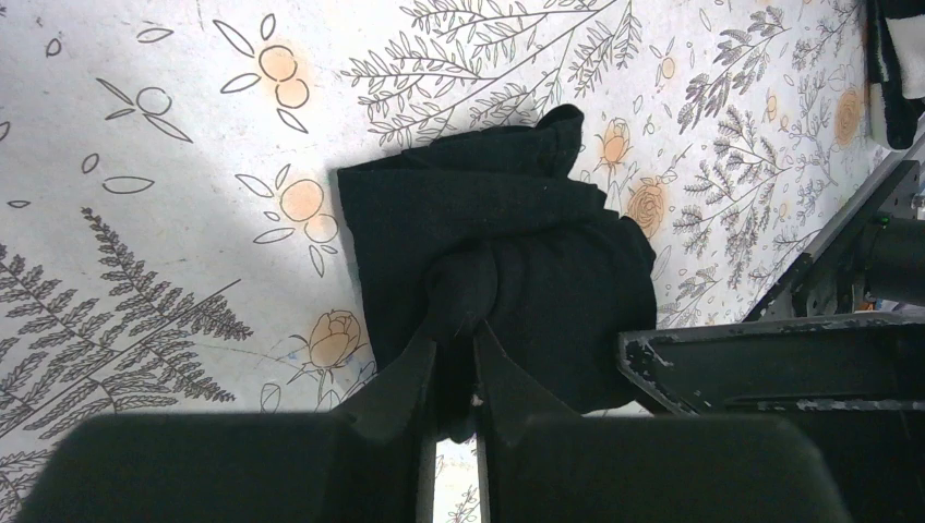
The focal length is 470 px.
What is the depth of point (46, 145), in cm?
10.2
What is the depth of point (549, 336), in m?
0.151
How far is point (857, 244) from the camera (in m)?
0.343
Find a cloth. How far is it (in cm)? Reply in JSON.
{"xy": [490, 240], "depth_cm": 14.8}
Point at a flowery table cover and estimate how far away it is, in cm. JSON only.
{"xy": [191, 108], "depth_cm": 11.5}
